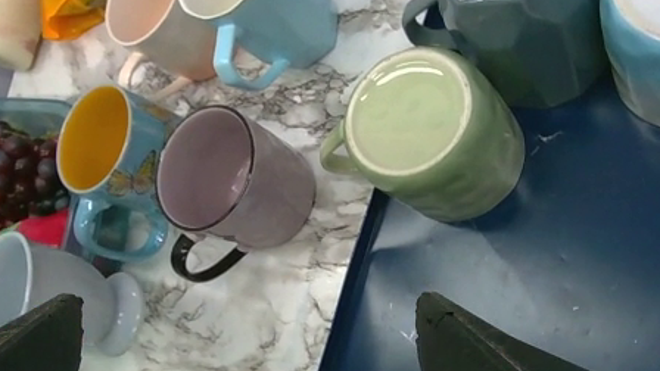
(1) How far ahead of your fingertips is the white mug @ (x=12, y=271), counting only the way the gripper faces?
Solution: The gripper's remaining advance to be level with the white mug @ (x=12, y=271) is 6.3 in.
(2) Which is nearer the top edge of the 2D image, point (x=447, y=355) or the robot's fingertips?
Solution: The robot's fingertips are nearer the top of the 2D image than point (x=447, y=355).
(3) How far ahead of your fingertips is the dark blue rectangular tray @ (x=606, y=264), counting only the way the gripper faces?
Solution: The gripper's remaining advance to be level with the dark blue rectangular tray @ (x=606, y=264) is 4.3 in.
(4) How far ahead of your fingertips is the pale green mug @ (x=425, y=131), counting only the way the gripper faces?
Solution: The gripper's remaining advance to be level with the pale green mug @ (x=425, y=131) is 6.1 in.
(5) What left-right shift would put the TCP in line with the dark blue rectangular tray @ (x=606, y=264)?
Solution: The lateral move that lines the hand up with the dark blue rectangular tray @ (x=606, y=264) is 7.7 in to the right.
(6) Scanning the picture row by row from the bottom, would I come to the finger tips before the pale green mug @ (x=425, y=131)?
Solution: Yes.
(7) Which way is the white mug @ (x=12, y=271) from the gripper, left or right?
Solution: The white mug @ (x=12, y=271) lies to the gripper's left.
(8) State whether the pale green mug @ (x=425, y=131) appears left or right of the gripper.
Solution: To line up with the pale green mug @ (x=425, y=131), the gripper must shift right.
